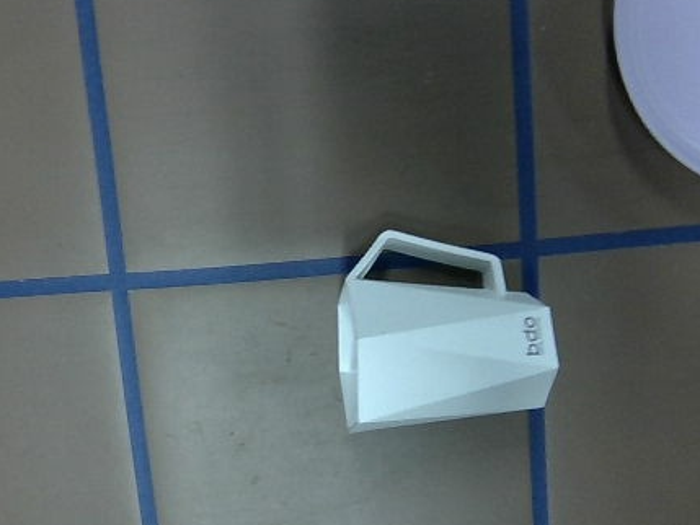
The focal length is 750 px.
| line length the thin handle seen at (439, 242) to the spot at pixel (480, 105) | 8 cm |
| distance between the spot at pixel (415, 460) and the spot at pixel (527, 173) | 18 cm |
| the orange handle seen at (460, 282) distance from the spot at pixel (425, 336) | Can't see any orange handle |
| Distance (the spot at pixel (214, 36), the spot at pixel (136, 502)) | 28 cm |
